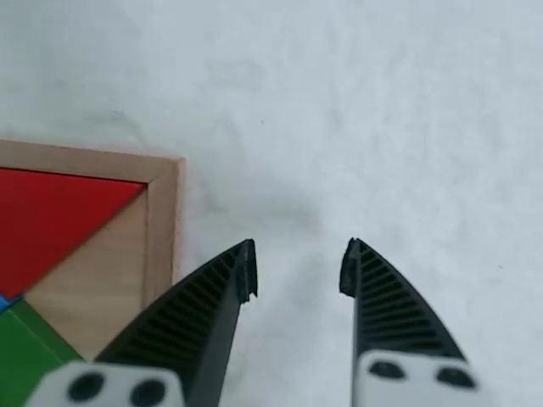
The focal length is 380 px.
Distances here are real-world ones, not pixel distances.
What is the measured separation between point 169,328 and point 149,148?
0.073 m

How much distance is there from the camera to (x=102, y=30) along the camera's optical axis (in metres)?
0.131

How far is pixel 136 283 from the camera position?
14.9cm

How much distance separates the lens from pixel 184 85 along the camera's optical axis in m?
0.134

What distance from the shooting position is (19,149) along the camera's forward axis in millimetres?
134

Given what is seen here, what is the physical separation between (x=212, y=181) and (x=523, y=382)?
0.474 ft

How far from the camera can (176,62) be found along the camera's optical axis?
132 millimetres

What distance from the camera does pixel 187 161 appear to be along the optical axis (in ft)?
0.456

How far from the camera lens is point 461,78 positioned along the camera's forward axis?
12.9cm

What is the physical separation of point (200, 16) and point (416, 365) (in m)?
0.121

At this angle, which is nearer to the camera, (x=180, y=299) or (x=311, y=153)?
(x=180, y=299)

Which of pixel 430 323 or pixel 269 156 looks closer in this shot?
pixel 430 323

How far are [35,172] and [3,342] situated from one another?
6.8cm

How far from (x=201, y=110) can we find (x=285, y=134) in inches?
1.21

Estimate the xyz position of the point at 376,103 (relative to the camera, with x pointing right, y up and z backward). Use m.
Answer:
(0.033, 0.034, -0.132)

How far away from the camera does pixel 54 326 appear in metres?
0.155

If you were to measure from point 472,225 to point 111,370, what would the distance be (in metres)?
0.123

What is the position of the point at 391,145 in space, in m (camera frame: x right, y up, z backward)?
(0.039, 0.021, -0.134)

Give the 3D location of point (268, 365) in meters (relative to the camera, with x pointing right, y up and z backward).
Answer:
(-0.005, -0.065, -0.154)

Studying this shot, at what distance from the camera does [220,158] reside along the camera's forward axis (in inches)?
5.44

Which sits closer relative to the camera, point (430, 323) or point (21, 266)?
point (430, 323)
